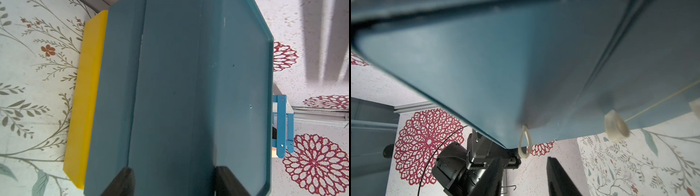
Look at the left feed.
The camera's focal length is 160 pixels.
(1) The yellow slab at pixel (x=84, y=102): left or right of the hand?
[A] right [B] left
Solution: [B]
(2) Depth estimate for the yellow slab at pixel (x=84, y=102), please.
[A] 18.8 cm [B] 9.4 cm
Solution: [A]
